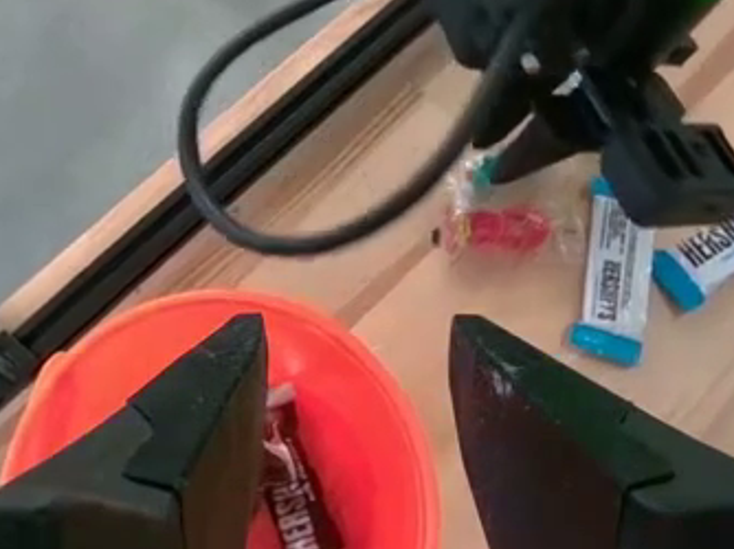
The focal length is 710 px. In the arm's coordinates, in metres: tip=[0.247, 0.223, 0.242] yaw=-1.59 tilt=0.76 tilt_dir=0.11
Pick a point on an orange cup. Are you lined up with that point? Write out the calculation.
Orange cup: at (374, 442)
Going straight down, the gripper lands at: (384, 447)
Offset right in the picture ~ -0.003 m
Offset up in the picture ~ 0.002 m
Picture right, in the arm's axes = (cos(yaw), sin(yaw)) = (cos(-1.59), sin(-1.59)) = (-0.019, -1.000)
Picture up, in the arm's axes = (-sin(yaw), cos(yaw)) = (1.000, -0.019)
Move = offset right * picture right + offset up * picture up = -0.003 * (-0.019, -1.000) + 0.002 * (1.000, -0.019) = (0.002, 0.003) m
New position = tip + move = (0.247, 0.223) + (0.002, 0.003) = (0.249, 0.226) m
Length of the move = sqrt(0.002**2 + 0.003**2) = 0.004 m
Lined up (within 0.02 m)? 0.004 < 0.02, so yes
